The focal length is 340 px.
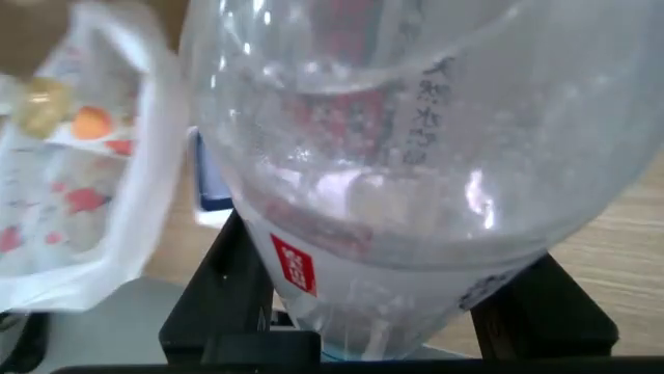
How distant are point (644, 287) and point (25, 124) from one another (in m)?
0.60

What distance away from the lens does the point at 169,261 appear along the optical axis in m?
0.43

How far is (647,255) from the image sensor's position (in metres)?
0.25

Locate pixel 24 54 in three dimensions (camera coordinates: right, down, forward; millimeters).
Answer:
(-576, -244, 630)

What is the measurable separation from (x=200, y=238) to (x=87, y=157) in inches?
7.31

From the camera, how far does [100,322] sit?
1.31 meters

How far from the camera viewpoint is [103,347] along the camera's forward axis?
127.9 centimetres

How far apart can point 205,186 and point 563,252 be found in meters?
0.33

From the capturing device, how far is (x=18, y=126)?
14.44 inches

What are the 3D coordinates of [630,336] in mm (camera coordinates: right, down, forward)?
(222, 112, 249)

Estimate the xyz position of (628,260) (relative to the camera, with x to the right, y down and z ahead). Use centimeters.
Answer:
(22.7, 5.8, 25.6)

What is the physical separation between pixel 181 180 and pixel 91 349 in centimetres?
129.9

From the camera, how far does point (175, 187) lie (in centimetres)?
44.5

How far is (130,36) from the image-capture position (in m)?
0.40

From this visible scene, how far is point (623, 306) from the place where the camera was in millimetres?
253

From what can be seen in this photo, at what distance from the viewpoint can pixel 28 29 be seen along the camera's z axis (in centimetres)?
64.4
